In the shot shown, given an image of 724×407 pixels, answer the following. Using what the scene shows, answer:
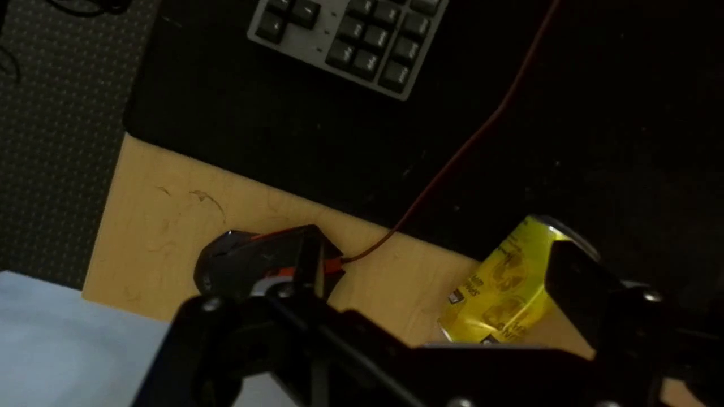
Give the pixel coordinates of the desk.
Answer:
(153, 248)

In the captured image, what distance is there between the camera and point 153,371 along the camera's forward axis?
8.4 cm

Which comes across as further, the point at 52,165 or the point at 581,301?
the point at 52,165

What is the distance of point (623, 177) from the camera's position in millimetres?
357

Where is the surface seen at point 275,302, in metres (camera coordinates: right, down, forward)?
(-0.023, 0.026, 0.110)

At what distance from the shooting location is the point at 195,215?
1.092 feet

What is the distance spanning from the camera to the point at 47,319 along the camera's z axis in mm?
863

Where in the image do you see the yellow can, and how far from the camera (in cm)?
(498,289), 30.6 cm

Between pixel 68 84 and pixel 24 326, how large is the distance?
1.798ft

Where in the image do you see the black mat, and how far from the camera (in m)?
(271, 130), 0.331 m

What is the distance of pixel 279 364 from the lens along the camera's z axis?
115 mm

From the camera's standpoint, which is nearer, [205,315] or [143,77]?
[205,315]

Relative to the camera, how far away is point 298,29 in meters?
0.309

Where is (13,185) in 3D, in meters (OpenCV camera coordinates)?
(-0.828, -0.049, 0.981)

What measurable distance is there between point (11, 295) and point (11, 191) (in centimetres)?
25.3

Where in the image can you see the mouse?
[243,260]

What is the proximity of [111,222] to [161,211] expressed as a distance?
40 mm

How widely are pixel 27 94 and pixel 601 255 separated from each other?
120.6 centimetres

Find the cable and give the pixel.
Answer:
(476, 135)

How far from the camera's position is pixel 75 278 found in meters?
1.002

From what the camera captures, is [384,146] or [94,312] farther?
[94,312]

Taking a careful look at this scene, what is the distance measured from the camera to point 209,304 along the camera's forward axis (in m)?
0.104

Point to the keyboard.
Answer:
(356, 44)
